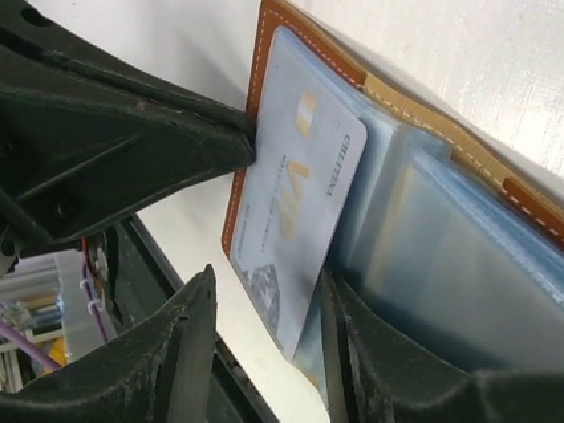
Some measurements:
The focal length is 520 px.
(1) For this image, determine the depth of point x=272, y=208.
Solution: About 0.167 m from the camera.
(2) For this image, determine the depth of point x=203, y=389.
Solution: About 0.124 m from the camera.
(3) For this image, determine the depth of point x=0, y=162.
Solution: About 0.167 m from the camera.
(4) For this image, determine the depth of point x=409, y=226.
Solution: About 0.115 m from the camera.
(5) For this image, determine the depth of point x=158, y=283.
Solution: About 0.339 m from the camera.
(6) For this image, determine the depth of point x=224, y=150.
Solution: About 0.171 m from the camera.
